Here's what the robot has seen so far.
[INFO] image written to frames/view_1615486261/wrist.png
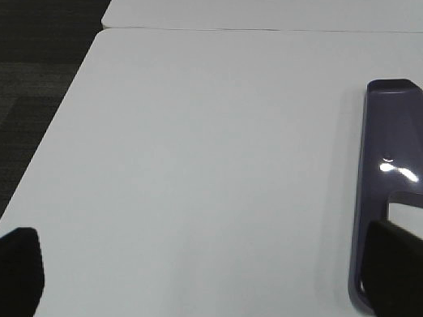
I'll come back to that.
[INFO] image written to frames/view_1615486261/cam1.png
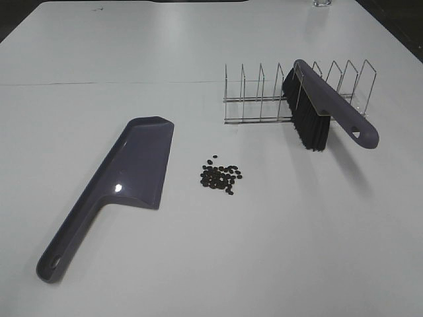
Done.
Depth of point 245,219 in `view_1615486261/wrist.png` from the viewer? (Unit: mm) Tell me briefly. Roughly 428 millimeters.
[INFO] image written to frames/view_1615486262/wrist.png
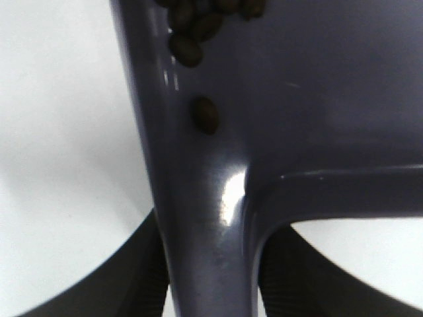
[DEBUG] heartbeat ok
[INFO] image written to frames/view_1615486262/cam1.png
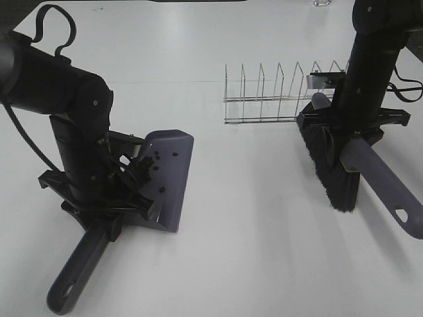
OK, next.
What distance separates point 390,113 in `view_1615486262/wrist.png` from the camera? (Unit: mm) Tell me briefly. 112 millimeters, roughly.
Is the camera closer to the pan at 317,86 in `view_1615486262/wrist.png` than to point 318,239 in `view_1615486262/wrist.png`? Yes
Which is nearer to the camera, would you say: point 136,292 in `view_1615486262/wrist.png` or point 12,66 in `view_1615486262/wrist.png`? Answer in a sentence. I'd say point 136,292 in `view_1615486262/wrist.png`.
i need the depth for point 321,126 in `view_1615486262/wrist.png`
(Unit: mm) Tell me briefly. About 114 millimeters.
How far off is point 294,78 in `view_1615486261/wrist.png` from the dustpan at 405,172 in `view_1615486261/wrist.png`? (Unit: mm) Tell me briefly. About 198 millimeters apart.
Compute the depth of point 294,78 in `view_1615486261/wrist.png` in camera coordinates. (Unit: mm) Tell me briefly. Somewhere near 566 millimeters.
